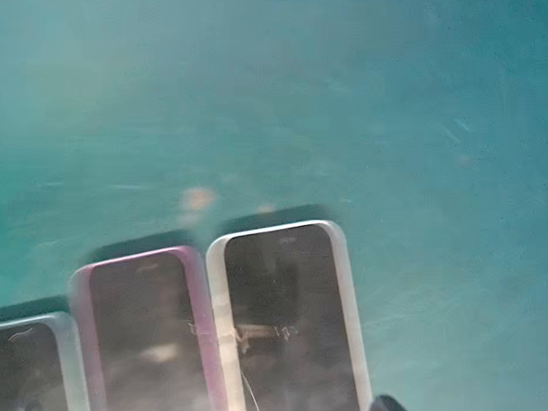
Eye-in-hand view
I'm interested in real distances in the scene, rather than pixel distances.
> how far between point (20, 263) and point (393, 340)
Somewhere around 226 mm.
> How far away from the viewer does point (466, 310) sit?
Maybe 248 mm.
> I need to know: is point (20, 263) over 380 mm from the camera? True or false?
False
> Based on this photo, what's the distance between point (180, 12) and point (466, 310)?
I get 234 mm.
